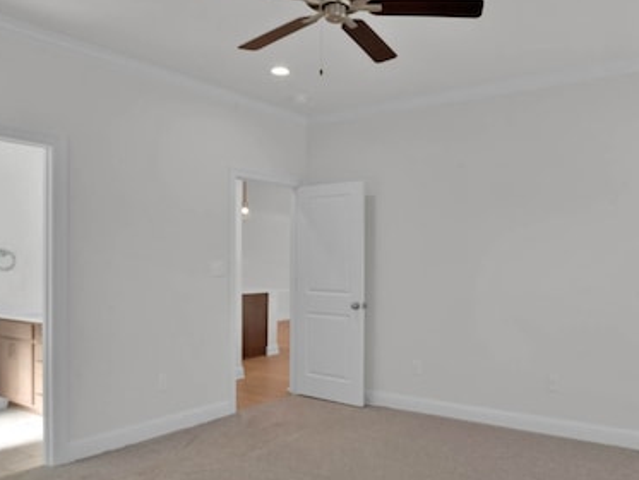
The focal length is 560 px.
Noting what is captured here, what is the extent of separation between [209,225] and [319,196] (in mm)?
1173

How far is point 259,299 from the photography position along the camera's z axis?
7.80 m

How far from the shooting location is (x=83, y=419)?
3.94 meters

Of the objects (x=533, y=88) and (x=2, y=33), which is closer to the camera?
(x=2, y=33)

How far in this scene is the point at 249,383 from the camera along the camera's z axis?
6.14m

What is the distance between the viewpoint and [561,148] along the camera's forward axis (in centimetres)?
414

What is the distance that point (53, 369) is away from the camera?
3.80 m

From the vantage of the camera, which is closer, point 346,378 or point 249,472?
point 249,472

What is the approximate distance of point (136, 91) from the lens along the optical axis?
431cm

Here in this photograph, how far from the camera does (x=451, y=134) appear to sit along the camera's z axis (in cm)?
473

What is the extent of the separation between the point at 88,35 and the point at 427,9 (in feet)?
7.91

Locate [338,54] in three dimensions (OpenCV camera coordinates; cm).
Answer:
(15, -129, 395)

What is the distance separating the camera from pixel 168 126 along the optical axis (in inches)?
177

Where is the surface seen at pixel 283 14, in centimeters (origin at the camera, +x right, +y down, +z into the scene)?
(-20, -132, 338)

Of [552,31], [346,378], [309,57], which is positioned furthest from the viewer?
[346,378]

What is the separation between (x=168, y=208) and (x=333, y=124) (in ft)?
6.19

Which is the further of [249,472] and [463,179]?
[463,179]

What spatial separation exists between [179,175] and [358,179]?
5.41 feet

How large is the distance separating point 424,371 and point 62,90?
11.3ft

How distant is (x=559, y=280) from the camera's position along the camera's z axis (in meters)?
4.10

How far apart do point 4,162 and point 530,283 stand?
4.72 meters

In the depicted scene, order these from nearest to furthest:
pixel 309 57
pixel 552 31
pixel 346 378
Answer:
pixel 552 31 → pixel 309 57 → pixel 346 378

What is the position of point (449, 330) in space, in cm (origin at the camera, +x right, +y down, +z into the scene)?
(112, 77, 467)
